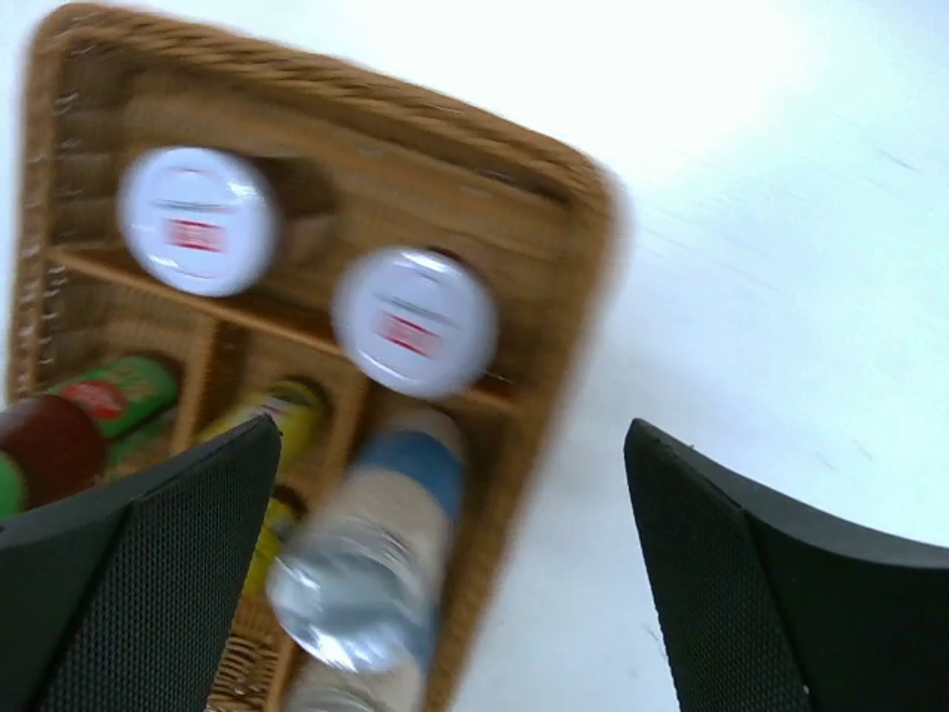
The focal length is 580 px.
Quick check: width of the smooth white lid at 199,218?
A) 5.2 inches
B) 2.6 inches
B
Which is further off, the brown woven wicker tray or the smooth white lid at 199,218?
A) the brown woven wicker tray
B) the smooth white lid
A
